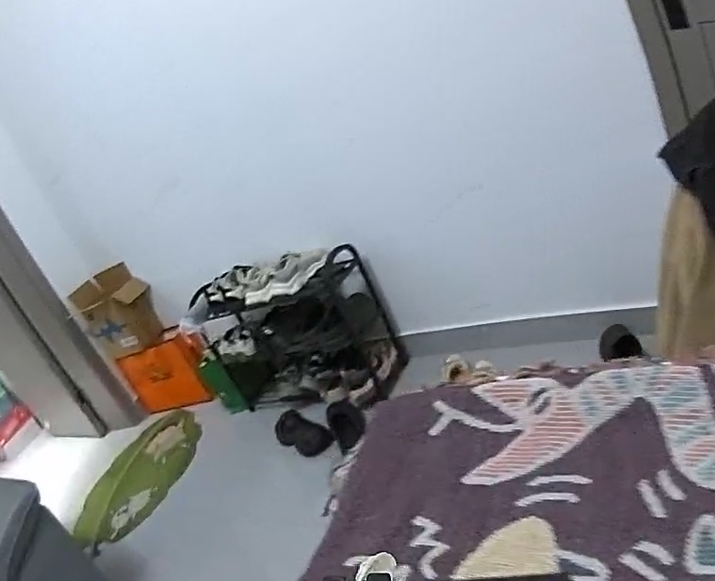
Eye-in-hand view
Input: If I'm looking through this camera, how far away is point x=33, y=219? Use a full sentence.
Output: Point x=33, y=219 is at a depth of 2.42 meters.
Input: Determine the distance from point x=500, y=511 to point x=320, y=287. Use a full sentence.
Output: The vector from point x=500, y=511 to point x=320, y=287 has a length of 1.51 meters.
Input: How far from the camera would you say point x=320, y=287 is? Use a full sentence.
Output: Point x=320, y=287 sits 1.85 meters from the camera.
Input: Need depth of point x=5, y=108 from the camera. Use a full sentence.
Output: Point x=5, y=108 is at a depth of 2.15 meters.
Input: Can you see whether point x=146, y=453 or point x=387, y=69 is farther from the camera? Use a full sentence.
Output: Of point x=146, y=453 and point x=387, y=69, the one with the larger depth is point x=146, y=453.
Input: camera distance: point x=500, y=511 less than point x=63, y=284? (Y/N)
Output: Y
